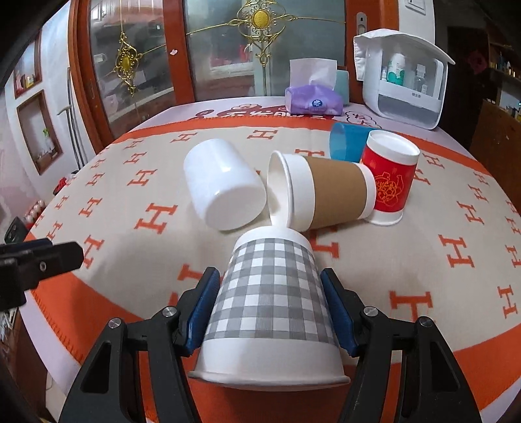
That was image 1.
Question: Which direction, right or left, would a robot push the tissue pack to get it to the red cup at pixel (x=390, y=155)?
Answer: right

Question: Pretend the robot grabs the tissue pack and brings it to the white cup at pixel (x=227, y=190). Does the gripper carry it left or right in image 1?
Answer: left

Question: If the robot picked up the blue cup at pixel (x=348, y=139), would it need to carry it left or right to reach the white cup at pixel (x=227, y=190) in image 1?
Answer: left

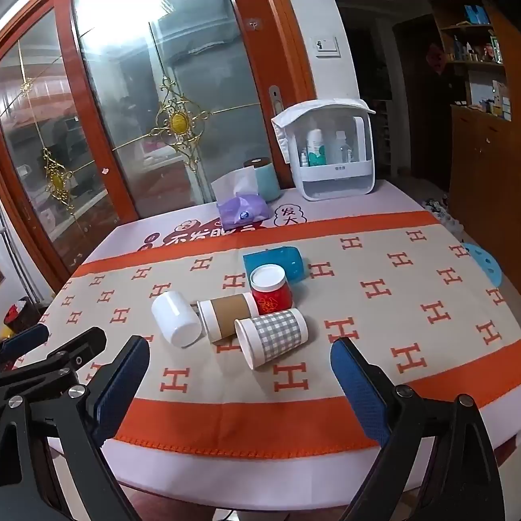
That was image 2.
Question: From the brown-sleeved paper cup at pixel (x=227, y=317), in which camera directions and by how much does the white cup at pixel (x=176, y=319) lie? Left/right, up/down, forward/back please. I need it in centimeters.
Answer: 8.2 cm to the left; 0.8 cm down; 2.1 cm forward

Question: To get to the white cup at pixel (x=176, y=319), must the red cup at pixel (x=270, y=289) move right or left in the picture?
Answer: left

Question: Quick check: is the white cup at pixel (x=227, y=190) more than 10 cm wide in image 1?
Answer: no

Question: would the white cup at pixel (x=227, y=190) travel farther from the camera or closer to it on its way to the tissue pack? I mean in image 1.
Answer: farther

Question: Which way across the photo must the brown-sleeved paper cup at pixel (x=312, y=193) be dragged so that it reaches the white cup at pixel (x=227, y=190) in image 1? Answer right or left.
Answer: left

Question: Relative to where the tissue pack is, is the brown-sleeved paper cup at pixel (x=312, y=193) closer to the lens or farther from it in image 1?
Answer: closer

